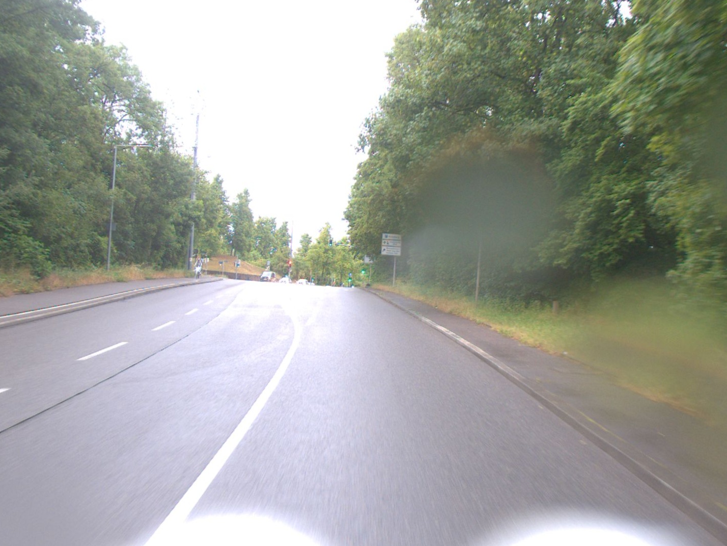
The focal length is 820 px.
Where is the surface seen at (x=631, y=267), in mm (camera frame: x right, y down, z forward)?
(7700, -142, 23345)

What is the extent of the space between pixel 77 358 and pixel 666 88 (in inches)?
377

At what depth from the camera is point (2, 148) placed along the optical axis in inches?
1280

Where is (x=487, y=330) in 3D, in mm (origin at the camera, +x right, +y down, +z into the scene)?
(2946, 1296, 19386)

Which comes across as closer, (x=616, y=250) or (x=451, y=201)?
(x=616, y=250)

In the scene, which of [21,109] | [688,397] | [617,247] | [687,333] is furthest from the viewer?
[21,109]

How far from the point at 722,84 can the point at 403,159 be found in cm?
1886

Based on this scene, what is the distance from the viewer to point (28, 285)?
29700 millimetres

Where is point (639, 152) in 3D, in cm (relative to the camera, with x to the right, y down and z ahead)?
(837, -347, 2461)

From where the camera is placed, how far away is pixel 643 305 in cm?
2280

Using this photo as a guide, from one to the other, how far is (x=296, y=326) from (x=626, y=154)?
10.5m

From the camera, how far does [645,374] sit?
10475 mm

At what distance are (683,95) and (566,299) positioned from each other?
16.8 metres

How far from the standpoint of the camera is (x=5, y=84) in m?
35.7

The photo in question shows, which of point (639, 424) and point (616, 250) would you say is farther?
point (616, 250)

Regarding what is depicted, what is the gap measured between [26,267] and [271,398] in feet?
82.2

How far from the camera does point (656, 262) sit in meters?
23.1

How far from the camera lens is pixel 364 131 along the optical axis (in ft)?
97.3

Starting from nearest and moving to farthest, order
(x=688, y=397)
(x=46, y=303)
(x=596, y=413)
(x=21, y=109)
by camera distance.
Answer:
(x=596, y=413), (x=688, y=397), (x=46, y=303), (x=21, y=109)

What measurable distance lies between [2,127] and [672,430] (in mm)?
31924

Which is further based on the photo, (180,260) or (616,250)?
(180,260)

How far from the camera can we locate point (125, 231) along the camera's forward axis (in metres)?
58.9

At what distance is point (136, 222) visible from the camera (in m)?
60.9
